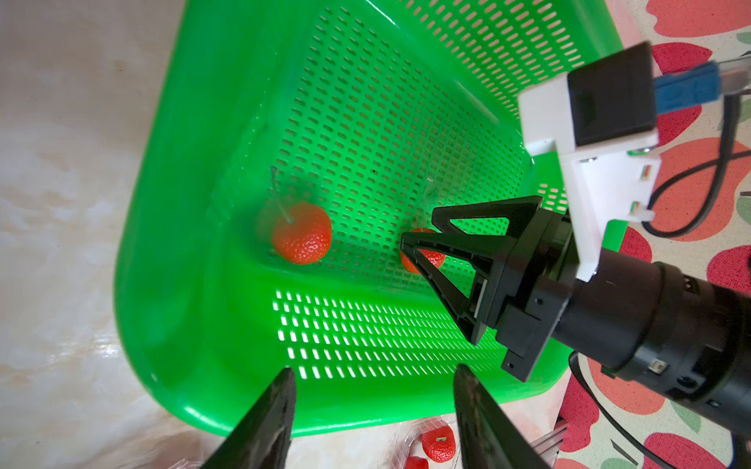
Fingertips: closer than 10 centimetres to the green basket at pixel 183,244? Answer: Yes
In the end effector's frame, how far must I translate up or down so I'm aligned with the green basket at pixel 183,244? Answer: Up by 4.5 centimetres
